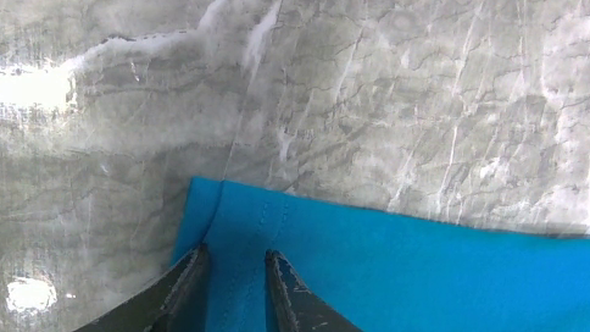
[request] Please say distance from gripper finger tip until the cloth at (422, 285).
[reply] roughly 7.4 cm
